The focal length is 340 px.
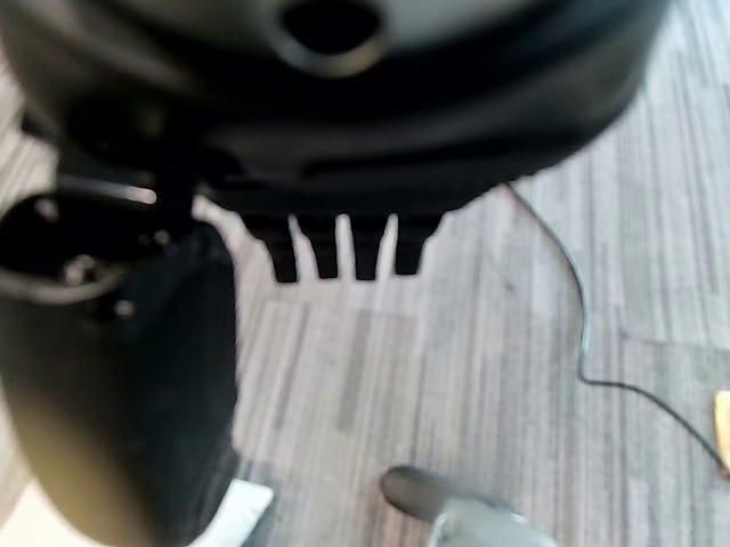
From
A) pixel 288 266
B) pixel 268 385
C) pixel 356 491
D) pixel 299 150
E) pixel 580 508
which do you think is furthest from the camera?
pixel 268 385

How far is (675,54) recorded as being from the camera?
2.236 feet

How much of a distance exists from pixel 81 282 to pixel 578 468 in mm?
630

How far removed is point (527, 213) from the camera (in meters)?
0.648

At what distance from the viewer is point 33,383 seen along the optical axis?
63 mm

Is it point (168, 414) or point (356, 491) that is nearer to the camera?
point (168, 414)

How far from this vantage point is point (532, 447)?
52.5cm

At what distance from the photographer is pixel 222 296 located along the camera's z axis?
0.283ft

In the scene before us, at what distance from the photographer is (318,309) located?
0.694m

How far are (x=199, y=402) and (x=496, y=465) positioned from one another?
564 millimetres

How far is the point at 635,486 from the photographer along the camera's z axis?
1.566ft

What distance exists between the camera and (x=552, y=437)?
523 mm

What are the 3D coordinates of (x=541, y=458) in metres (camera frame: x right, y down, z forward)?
(0.265, 0.261, 0.517)

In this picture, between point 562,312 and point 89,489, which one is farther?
point 562,312

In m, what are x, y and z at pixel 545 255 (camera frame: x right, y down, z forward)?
(0.323, -0.052, 0.613)

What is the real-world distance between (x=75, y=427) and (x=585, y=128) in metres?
0.110

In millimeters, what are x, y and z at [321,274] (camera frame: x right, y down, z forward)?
(-17, -4, 137)

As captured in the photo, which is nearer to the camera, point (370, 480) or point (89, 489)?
point (89, 489)

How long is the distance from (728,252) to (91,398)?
79.2 centimetres

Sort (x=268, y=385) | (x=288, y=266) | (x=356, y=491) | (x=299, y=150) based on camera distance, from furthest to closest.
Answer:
(x=268, y=385), (x=356, y=491), (x=288, y=266), (x=299, y=150)

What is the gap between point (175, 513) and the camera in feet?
0.291

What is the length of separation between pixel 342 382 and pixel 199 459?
0.556m

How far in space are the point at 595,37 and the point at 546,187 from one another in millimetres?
703
